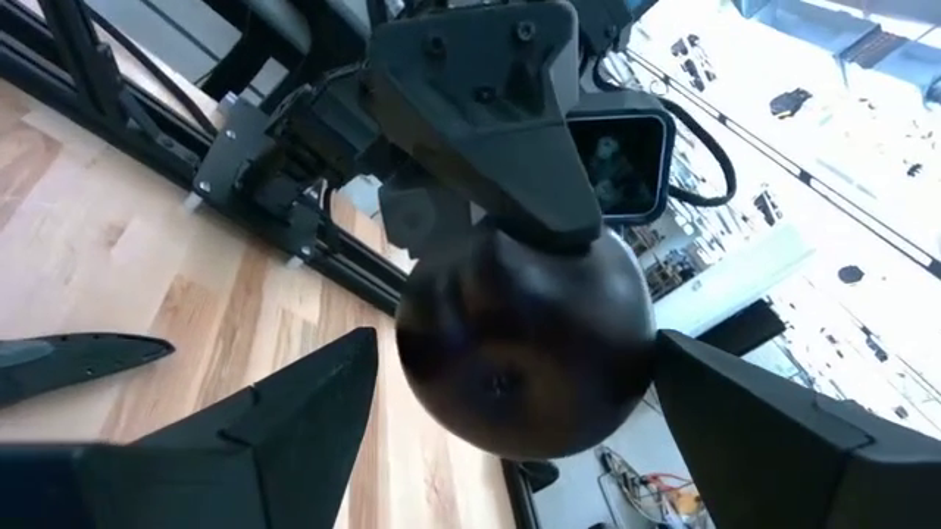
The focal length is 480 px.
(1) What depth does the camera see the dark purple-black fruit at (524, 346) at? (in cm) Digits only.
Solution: 9.2
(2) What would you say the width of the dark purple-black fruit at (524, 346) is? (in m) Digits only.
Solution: 0.053
